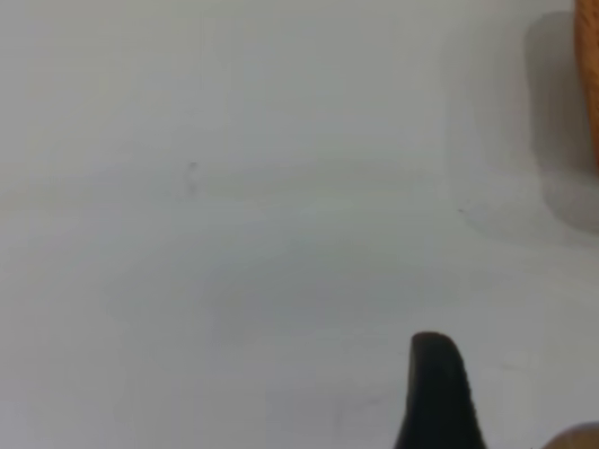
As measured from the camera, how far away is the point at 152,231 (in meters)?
0.479

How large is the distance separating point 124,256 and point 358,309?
161 millimetres

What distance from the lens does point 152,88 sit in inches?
21.16

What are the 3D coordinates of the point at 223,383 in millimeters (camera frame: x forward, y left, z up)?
(428, 46, -98)

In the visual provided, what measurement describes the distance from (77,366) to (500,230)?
289 millimetres

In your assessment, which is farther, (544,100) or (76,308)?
(544,100)

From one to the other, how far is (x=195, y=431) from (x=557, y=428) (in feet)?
0.702

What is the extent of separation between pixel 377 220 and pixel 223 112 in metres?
0.146

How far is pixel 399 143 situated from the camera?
0.505 m

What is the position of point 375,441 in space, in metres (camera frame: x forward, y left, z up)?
(0.406, -0.044, -0.128)

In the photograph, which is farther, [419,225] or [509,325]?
[419,225]

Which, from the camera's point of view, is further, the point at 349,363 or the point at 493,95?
the point at 493,95

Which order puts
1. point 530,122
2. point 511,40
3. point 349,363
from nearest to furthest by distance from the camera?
1. point 349,363
2. point 530,122
3. point 511,40

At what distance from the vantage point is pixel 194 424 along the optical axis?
0.417 metres

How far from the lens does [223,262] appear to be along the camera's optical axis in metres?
0.466

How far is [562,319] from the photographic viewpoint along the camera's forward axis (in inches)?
17.17

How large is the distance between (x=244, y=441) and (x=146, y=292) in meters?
0.118

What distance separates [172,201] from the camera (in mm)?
490

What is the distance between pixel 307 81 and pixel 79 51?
0.183 meters

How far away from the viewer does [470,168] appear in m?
0.493

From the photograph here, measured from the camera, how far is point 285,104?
0.526 m

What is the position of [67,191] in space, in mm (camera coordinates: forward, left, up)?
(497, 164, 24)

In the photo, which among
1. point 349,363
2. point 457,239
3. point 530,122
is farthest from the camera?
point 530,122
